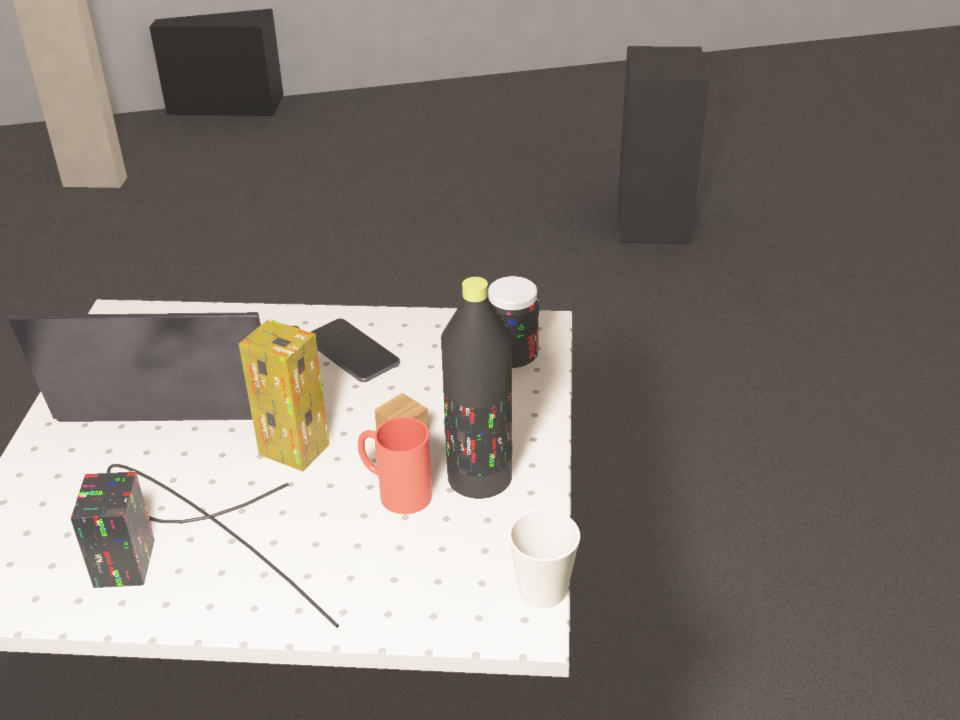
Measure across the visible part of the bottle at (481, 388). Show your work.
Physical size ≈ 8.5 cm
Opposite edges: (443, 388), (511, 388)
Apparent size = 511 − 443 = 68 px
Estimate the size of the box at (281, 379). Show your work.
Physical size ≈ 20.8 cm
Opposite edges: (274, 321), (294, 468)
Apparent size = √((294 − 274)² + (468 − 321)²) = 148 px
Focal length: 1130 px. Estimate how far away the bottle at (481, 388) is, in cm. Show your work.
Distance from the camera = focal length × physical size / apparent size = 1130 × 8.5 / 68 = 141.2 cm
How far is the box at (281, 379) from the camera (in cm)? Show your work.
Distance from the camera = focal length × physical size / apparent size = 1130 × 20.8 / 148 = 158.8 cm
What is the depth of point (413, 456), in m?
1.421
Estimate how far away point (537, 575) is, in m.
1.301
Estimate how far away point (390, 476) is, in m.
1.441
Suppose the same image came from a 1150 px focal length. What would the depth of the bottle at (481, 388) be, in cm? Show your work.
Distance from the camera = focal length × physical size / apparent size = 1150 × 8.5 / 68 = 143.8 cm
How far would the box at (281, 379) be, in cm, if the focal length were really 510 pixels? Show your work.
Distance from the camera = focal length × physical size / apparent size = 510 × 20.8 / 148 = 71.7 cm
